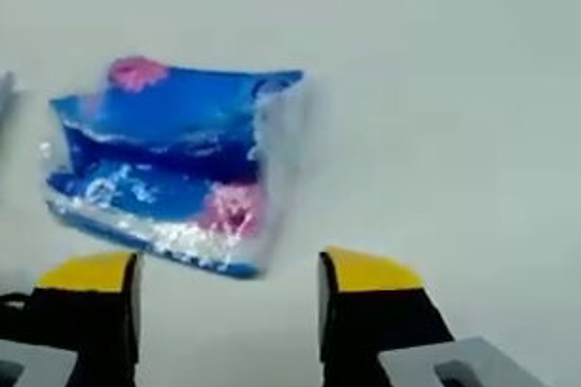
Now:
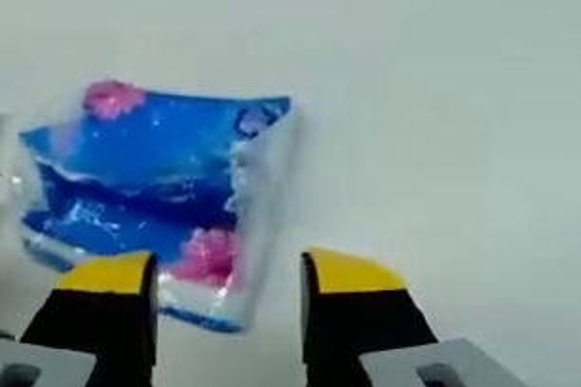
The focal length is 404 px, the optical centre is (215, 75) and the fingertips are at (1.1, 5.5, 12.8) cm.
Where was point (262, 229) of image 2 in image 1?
[281, 172]
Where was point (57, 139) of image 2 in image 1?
[86, 106]
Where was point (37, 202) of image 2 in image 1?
[63, 165]
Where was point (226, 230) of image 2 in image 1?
[246, 182]
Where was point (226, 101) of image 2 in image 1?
[243, 74]
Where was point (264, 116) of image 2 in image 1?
[279, 86]
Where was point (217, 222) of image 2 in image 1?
[237, 176]
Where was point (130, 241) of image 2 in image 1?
[153, 198]
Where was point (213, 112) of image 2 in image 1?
[232, 84]
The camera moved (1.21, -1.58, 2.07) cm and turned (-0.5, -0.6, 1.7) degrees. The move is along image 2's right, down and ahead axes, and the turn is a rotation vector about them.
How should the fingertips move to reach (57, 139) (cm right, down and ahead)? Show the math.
Match in image 1: (86, 106)
Lens distortion: too large to triangulate
Depth ≈ 19.9 cm
Right of the camera ≈ -8.3 cm
Down from the camera ≈ 3.4 cm
Offset = (right, down, depth) - fingertips = (-8.3, 3.4, 19.9) - (1.1, 5.5, 12.8) = (-9.4, -2.1, 7.1) cm
Between the fingers? no
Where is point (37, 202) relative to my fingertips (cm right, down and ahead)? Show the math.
Match in image 1: (63, 165)
Lens distortion: too large to triangulate
Depth ≈ 19.2 cm
Right of the camera ≈ -9.5 cm
Down from the camera ≈ 6.7 cm
Offset = (right, down, depth) - fingertips = (-9.5, 6.7, 19.2) - (1.1, 5.5, 12.8) = (-10.6, 1.2, 6.4) cm
Between the fingers? no
